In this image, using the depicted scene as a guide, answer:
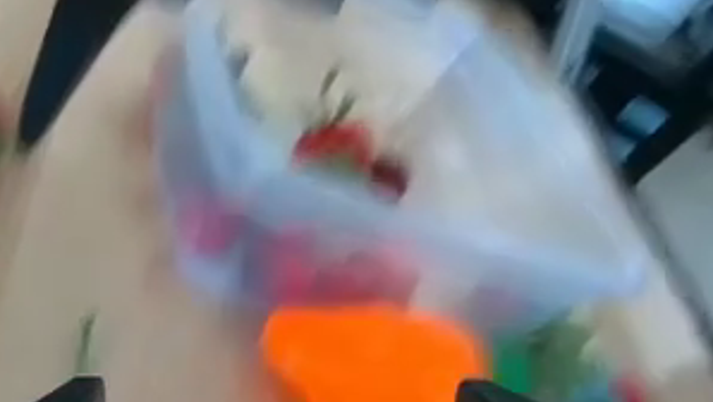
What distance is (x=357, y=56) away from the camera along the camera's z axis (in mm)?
375

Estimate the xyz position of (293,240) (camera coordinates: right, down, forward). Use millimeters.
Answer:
(-18, 11, 213)

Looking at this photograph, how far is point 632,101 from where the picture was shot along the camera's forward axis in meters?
0.61

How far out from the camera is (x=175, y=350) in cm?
20.0

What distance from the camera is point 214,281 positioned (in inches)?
8.69

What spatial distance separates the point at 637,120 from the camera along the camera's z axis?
2.032ft

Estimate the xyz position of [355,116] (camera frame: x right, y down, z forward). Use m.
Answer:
(-0.002, -0.034, 0.331)

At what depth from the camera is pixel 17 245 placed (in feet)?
0.63

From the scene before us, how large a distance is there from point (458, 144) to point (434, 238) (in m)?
0.15

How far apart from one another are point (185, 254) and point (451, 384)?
0.08m

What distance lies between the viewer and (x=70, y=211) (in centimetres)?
21.1

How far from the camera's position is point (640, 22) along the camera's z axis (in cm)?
63.7

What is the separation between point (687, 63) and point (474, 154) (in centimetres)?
35.1

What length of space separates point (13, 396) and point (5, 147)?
3.29 inches

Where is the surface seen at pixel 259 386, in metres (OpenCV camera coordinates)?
(-0.027, 0.051, 0.209)

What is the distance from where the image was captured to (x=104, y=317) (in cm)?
19.3
